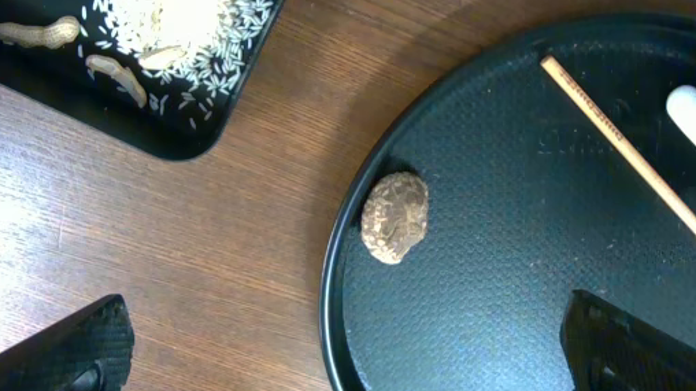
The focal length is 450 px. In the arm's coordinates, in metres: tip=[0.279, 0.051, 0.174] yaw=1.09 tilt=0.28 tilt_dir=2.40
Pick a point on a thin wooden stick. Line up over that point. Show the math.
Thin wooden stick: at (551, 65)
Spot straight below the gripper: (328, 158)
Error right in the picture ~ 0.135 m
Error up in the picture ~ 0.058 m
Picture right, in the arm's axes = (cos(yaw), sin(yaw)) = (cos(1.09), sin(1.09)) = (0.462, 0.887)
Picture up, in the arm's axes = (-sin(yaw), cos(yaw)) = (-0.887, 0.462)
Move = error right * picture right + error up * picture up = 0.135 * (0.462, 0.887) + 0.058 * (-0.887, 0.462) = (0.011, 0.147) m
Goal = tip + move = (0.279, 0.051) + (0.011, 0.147) = (0.290, 0.198) m
Length of the move = sqrt(0.011**2 + 0.147**2) = 0.147 m
Lined up before the move (within 0.02 m)? 0.147 >= 0.02, so no
